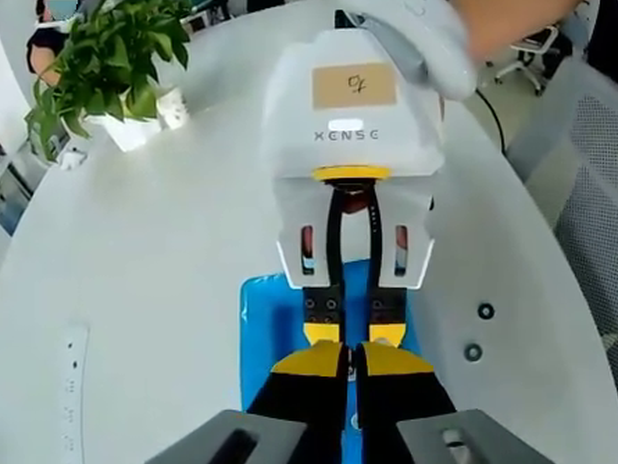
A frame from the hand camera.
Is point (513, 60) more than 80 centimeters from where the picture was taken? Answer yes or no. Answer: yes
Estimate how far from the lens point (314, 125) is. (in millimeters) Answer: About 82 millimeters from the camera.
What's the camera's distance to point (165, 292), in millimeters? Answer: Close to 301 millimeters.
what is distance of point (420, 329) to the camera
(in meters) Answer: About 0.221 meters from the camera.
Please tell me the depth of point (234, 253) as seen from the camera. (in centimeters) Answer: Around 31.1 centimeters.
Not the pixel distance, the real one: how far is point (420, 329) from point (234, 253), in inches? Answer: Approximately 8.0 inches.
